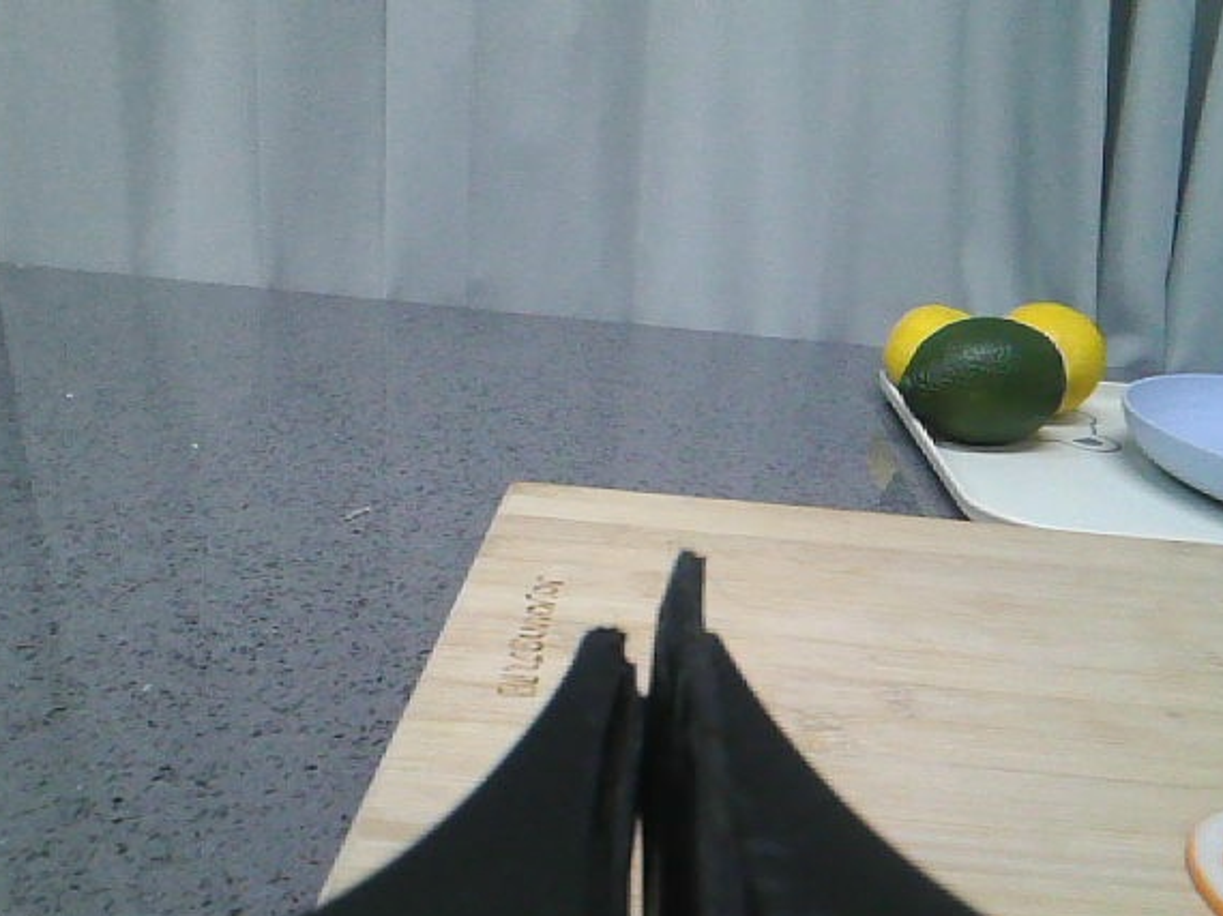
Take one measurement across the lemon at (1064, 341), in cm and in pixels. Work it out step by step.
Actual size ≈ 5.9 cm
Opposite edges: (1044, 303), (1092, 392)
Size in the image = √((1092 − 1044)² + (392 − 303)²) = 101 px
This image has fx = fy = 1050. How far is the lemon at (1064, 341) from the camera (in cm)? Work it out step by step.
Depth = focal length × actual size / size in the image = 1050 × 5.9 / 101 = 61.3 cm
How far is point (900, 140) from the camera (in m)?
0.732
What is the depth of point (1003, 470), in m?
0.524
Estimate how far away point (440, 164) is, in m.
0.737
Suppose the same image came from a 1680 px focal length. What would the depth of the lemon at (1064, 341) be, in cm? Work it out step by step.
Depth = focal length × actual size / size in the image = 1680 × 5.9 / 101 = 98.1 cm
